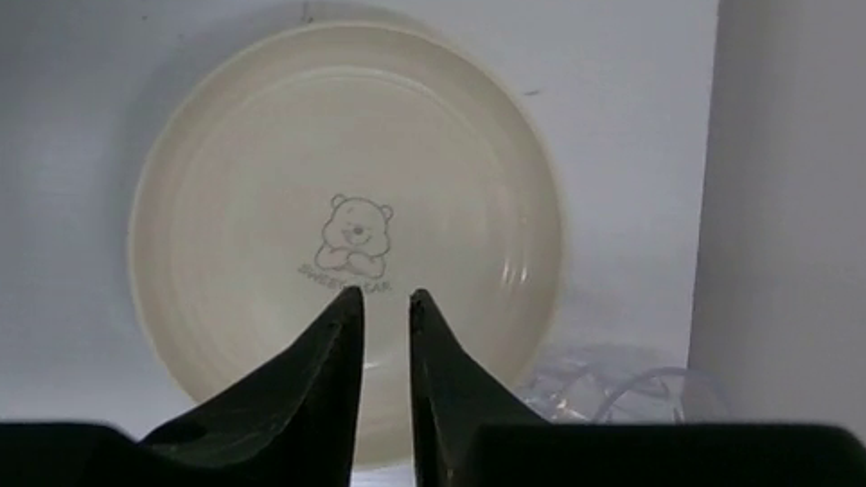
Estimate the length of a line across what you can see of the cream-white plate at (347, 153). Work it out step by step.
Actual size: about 20.8 cm
Edge pixels: (149, 155), (553, 310)
Size in the image = sqrt((553 - 149)^2 + (310 - 155)^2) = 433 px
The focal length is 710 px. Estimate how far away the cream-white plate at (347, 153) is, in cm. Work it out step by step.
Depth = focal length * actual size / size in the image = 710 * 20.8 / 433 = 34.1 cm
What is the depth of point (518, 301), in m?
0.36
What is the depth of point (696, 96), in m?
0.39
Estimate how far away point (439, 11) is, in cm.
34.5
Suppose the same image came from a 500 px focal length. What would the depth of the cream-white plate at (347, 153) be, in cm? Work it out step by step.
Depth = focal length * actual size / size in the image = 500 * 20.8 / 433 = 24.0 cm
